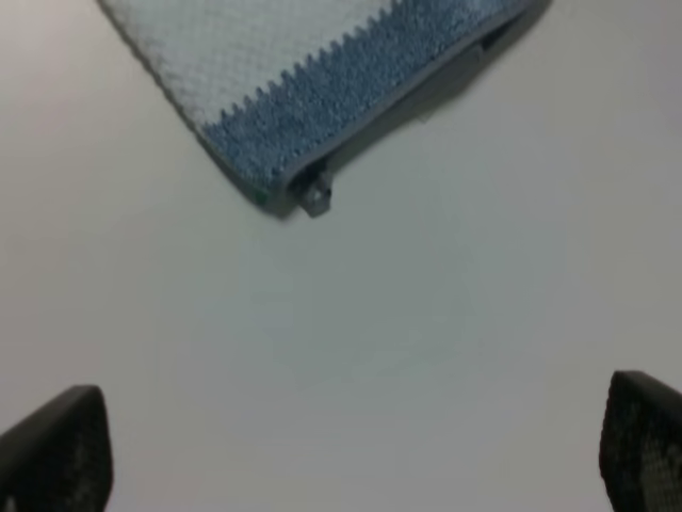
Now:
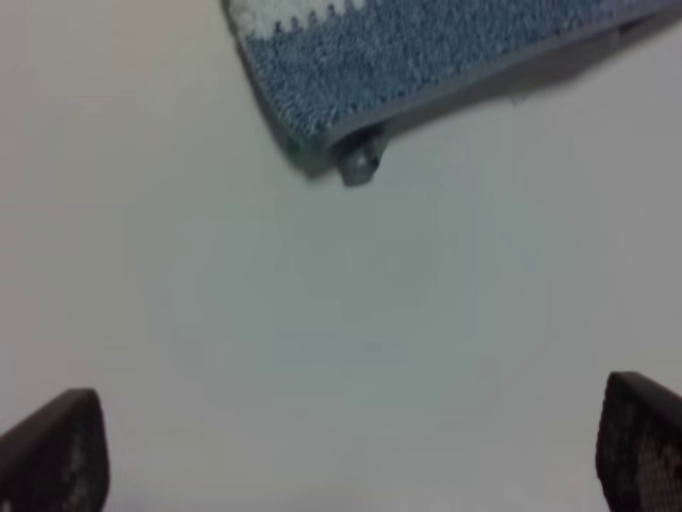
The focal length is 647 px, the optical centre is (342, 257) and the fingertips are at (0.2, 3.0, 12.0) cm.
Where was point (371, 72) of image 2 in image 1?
[302, 126]
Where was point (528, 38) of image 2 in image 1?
[412, 69]
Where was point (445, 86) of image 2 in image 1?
[363, 120]
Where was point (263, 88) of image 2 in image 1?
[224, 159]
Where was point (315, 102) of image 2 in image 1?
[267, 157]
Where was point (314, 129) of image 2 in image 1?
[271, 175]
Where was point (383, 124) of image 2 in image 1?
[324, 159]
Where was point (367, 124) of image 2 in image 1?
[311, 160]
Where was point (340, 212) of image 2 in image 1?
[312, 239]
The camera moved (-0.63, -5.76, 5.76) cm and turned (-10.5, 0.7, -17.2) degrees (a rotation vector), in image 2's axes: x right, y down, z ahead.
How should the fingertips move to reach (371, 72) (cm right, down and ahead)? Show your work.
In image 1: (302, 126)
Lens distortion: small
With the camera's turn undone = (302, 126) rotated by (10.5, -0.7, 17.2) degrees = (353, -10)
Parallax in y = -10 − 72 = -82 px
Pixels from centre = -10 − 257 = -267 px
Depth = (focal length × move down − pixels from centre × move ahead) / parallax = (647 × (-5.76) − (-267) × 5.76) / (-82) = (-3726.72 − (-1537.92)) / (-82) = -2188.8 / (-82) = 26.7 cm
Right of the camera = (x − centre x) × depth / focal length = (371 − 342) × 26.7 / 647 = 1.2 cm
Down from the camera = (y − centre y) × depth / focal length = (72 − 257) × 26.7 / 647 = -7.6 cm
Offset = (right, down, depth) − fingertips = (1.2, -7.6, 26.7) − (0.2, 3.0, 12.0) = (1.0, -10.6, 14.7) cm
Between the fingers? no
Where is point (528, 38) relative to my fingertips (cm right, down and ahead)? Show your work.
In image 1: (412, 69)
Lens distortion: small
With the camera's turn undone = (412, 69) rotated by (10.5, -0.7, 17.2) degrees = (483, -35)
Parallax in y = -35 − 38 = -73 px
Pixels from centre = -35 − 257 = -292 px
Depth = (focal length × move down − pixels from centre × move ahead) / parallax = (647 × (-5.76) − (-292) × 5.76) / (-73) = (-3726.72 − (-1681.92)) / (-73) = -2044.8 / (-73) = 28.0 cm
Right of the camera ≈ 7.9 cm
Down from the camera ≈ -9.4 cm
Offset = (right, down, depth) − fingertips = (7.9, -9.4, 28.0) − (0.2, 3.0, 12.0) = (7.7, -12.4, 16.0) cm
Between the fingers? no
